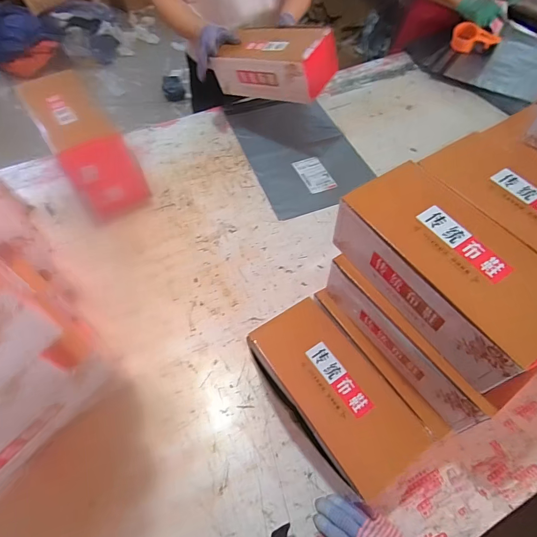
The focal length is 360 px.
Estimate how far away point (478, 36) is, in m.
1.218
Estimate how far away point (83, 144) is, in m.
0.815
